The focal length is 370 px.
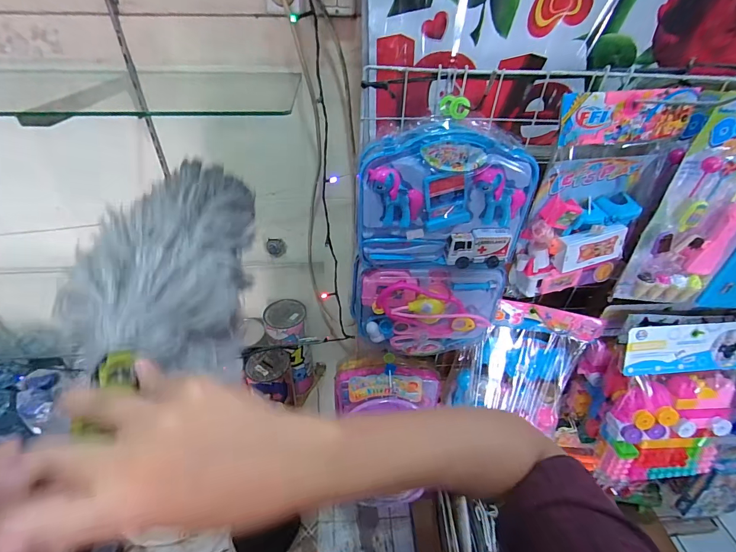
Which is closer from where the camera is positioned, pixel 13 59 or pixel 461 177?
pixel 461 177

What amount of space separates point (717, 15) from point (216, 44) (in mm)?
720

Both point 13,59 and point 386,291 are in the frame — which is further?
point 13,59

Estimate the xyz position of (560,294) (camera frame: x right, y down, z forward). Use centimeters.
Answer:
(38.0, 3.7, 72.6)

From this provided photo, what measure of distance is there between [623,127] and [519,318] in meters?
0.344

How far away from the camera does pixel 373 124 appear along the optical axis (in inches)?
20.18

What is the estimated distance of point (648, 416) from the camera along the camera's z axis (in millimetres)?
572

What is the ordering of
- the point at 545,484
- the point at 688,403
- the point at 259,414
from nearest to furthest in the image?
the point at 259,414
the point at 545,484
the point at 688,403

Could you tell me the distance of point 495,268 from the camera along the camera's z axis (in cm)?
52.1

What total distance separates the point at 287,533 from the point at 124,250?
1.331m

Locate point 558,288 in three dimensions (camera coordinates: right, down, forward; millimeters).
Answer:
(284, 19, 550)

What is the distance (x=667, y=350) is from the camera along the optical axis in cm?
56.9

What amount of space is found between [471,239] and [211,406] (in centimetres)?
37.9

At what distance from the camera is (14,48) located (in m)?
0.594

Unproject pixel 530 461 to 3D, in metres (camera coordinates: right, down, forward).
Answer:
(0.127, 0.145, 0.287)

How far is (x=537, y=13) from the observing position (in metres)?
0.468

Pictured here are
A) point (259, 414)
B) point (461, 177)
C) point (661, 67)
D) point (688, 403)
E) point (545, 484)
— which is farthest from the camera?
point (688, 403)

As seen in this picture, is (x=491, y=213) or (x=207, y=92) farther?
(x=207, y=92)

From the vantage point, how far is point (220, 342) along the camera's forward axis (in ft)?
0.930

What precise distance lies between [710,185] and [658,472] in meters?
0.467

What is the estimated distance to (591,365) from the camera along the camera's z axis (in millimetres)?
681

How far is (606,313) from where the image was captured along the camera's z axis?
24.06 inches

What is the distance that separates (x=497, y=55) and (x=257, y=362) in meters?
0.753
